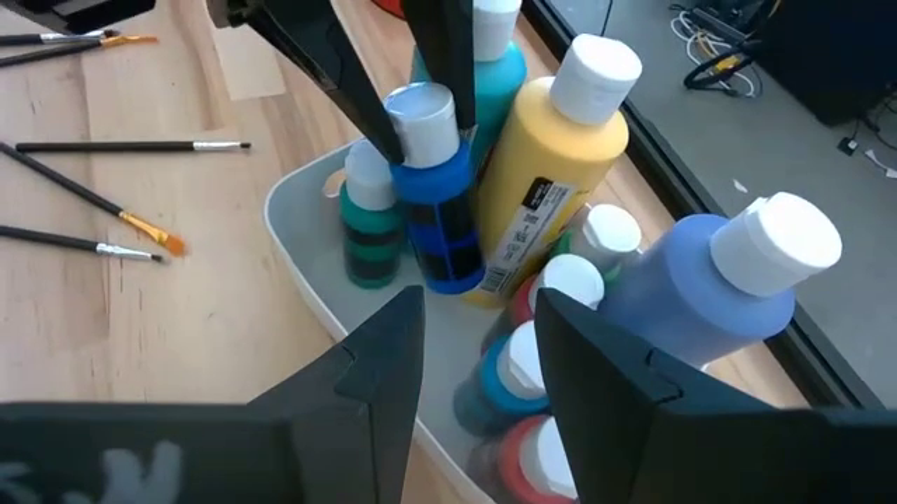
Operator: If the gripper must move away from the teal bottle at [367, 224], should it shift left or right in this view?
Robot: Right
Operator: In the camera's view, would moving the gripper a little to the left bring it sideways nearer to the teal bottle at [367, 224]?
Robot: Yes
